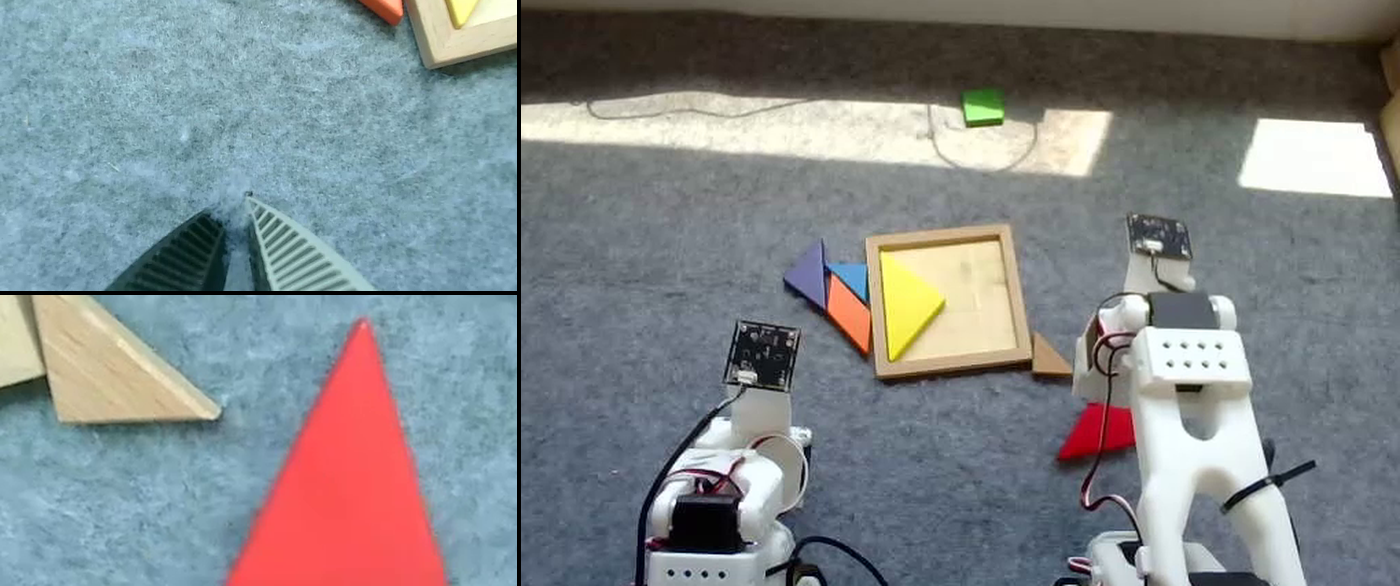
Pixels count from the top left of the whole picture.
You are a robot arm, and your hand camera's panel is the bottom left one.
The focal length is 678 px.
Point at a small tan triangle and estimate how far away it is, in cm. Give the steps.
Location: (103, 360)
Opposite edges: (56, 412), (127, 328)
Span in the image = sqrt((127 - 56)^2 + (412 - 328)^2) = 110 px
True span: about 2.4 cm
Distance from the camera = focal length * true span / span in the image = 678 * 2.4 / 110 = 14.8 cm
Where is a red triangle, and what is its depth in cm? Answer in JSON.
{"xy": [342, 512], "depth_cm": 15.5}
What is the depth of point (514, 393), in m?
0.149
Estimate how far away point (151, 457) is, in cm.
15.7
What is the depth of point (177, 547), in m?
0.165
